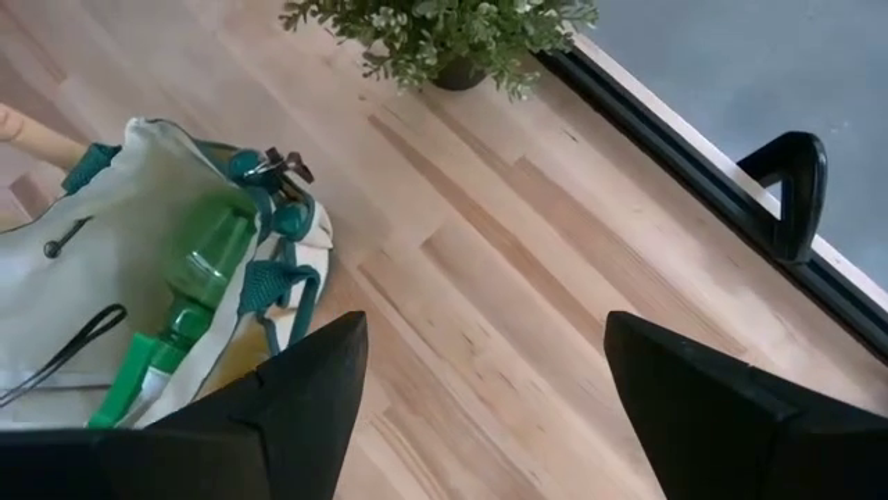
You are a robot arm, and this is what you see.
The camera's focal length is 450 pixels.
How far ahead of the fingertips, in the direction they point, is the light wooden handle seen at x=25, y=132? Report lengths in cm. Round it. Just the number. 14
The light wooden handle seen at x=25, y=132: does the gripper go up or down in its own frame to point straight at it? up
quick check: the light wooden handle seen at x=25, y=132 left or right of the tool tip left
